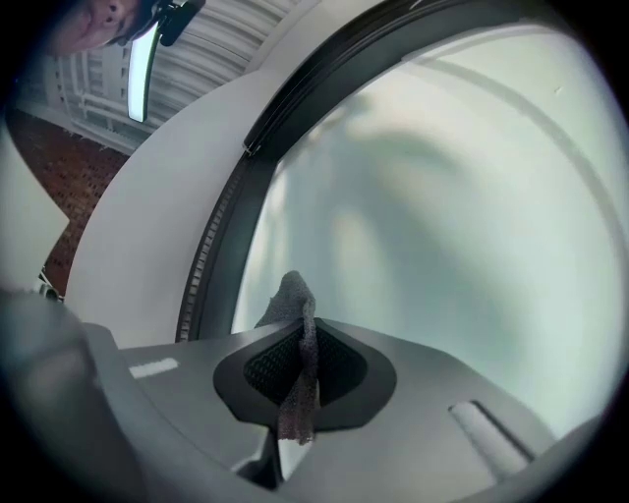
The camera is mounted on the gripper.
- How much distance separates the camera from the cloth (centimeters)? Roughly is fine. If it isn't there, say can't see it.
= 9
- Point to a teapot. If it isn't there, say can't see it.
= can't see it
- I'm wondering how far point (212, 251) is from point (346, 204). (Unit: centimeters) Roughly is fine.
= 24
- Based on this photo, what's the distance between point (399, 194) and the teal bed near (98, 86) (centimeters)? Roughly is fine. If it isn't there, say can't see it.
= can't see it
